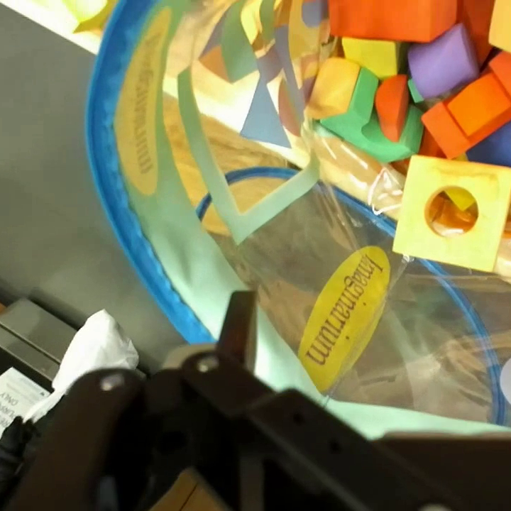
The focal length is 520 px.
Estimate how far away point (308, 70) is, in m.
0.379
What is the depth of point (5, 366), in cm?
222.1
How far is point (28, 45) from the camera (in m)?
1.794
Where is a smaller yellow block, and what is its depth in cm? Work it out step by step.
Position in the image: (337, 73)
Edges: (324, 118), (343, 58)
Apparent span = √((343 - 324)² + (118 - 58)²) = 63 px
True span ≈ 4.4 cm
Depth = focal length · true span / apparent span = 520 · 4.4 / 63 = 36.3 cm
